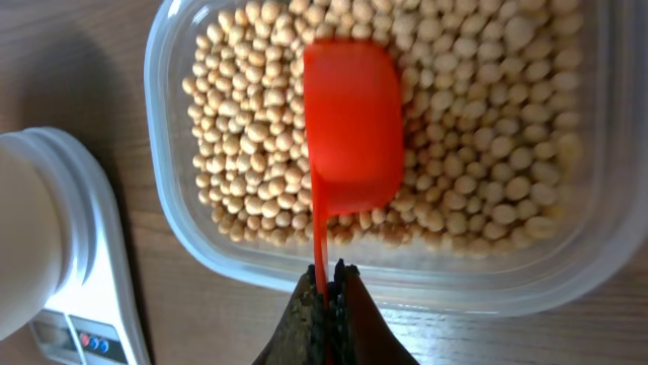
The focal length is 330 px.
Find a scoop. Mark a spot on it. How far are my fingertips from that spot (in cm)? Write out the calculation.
Where the fingertips would meet: at (320, 301), depth ≈ 9.5 cm
Scoop: at (351, 90), depth ≈ 10.2 cm
Ahead = object depth - fingertip depth = 10.2 - 9.5 = 0.7 cm
Right of the fingertips ≈ 1.0 cm
Down from the fingertips ≈ -6.3 cm
Total distance = √(ahead² + right² + down²) = √(0.7² + 1.0² + (-6.3)²) = 6.4 cm
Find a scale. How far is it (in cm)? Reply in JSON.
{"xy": [86, 331], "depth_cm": 28.2}
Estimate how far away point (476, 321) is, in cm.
16.3
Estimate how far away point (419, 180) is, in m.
0.11
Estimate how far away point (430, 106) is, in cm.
10.8
